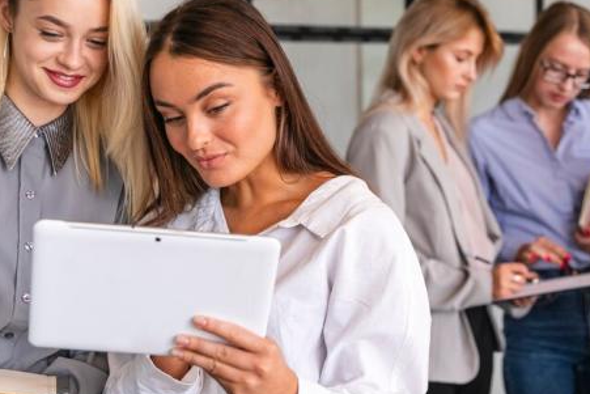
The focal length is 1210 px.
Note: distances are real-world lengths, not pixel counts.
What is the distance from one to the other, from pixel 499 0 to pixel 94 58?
9.51ft

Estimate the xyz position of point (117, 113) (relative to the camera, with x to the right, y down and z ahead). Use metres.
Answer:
(-0.28, -0.13, 1.90)

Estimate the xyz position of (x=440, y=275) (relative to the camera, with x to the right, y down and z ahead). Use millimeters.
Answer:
(355, 192, 2962)

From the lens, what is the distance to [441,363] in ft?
9.84

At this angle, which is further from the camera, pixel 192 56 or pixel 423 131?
pixel 423 131

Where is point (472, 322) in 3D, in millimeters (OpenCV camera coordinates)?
(458, 323, 3123)

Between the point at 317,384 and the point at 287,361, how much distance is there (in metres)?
0.08

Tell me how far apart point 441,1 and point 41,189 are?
148 centimetres

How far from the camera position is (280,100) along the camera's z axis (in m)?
1.75

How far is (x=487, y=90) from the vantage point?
4.44 m

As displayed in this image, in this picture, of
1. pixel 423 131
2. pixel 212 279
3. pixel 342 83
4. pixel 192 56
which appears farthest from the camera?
pixel 342 83

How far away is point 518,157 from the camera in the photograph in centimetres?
345

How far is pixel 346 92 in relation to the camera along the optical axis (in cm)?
381

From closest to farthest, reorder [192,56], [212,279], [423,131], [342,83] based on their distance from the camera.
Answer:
[212,279] < [192,56] < [423,131] < [342,83]

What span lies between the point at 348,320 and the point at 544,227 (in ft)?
6.35

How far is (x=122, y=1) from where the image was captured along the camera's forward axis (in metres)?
1.88

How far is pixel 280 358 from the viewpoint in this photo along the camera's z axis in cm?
148

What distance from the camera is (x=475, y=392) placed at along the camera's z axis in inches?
124

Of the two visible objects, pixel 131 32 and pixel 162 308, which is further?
pixel 131 32

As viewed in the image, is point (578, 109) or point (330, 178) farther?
point (578, 109)

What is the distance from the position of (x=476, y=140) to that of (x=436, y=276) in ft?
2.13

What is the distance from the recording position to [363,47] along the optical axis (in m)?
3.86

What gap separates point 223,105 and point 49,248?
38cm
